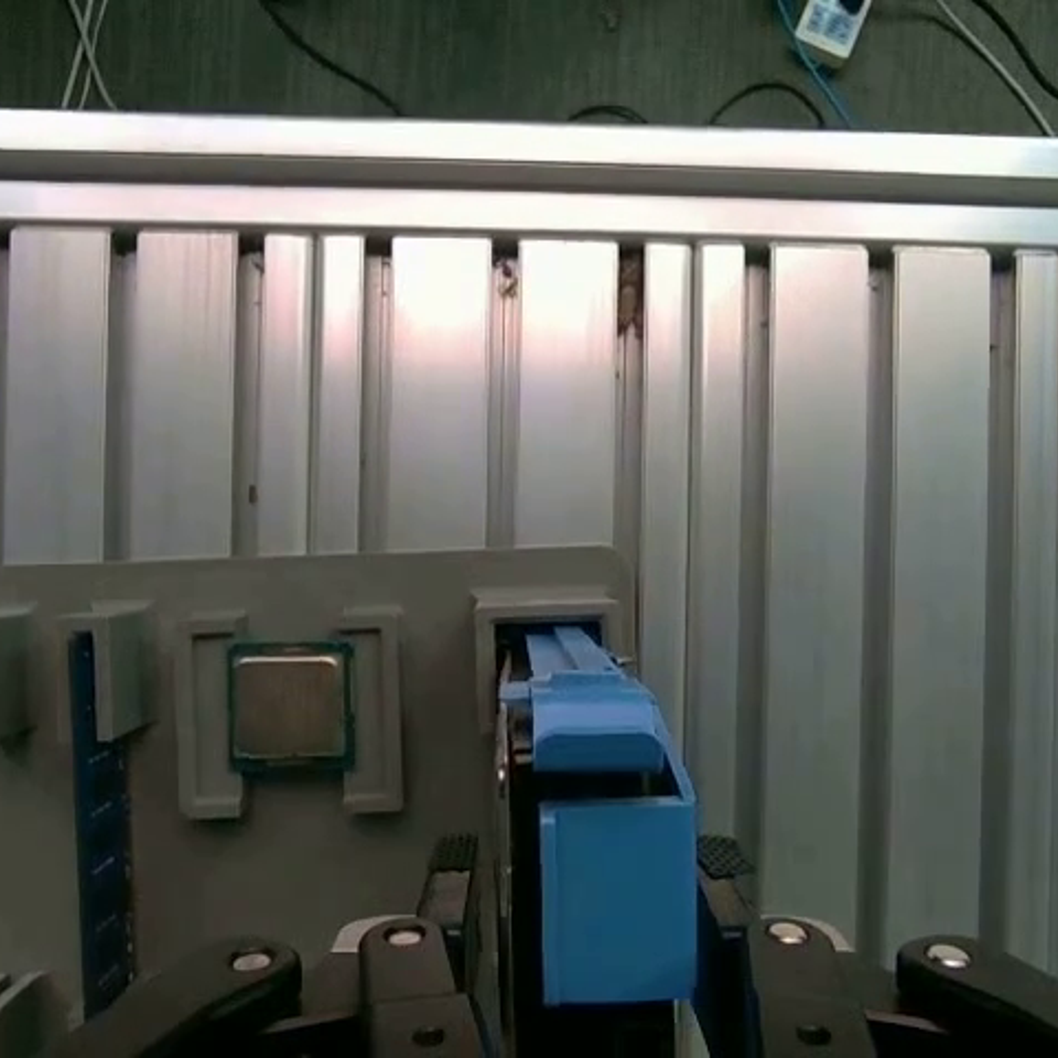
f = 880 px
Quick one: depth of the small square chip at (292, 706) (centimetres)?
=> 25.1cm.
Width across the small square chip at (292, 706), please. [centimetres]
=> 3.6cm.
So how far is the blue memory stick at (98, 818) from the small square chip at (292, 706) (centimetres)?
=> 6.2cm.
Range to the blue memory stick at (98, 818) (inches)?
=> 9.6in.
